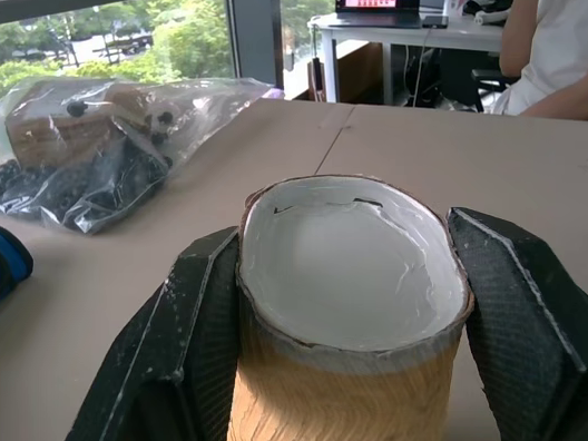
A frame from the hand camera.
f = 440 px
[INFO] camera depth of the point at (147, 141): 44.1 cm
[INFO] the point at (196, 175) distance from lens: 48.1 cm
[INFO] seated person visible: yes
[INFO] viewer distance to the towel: not found
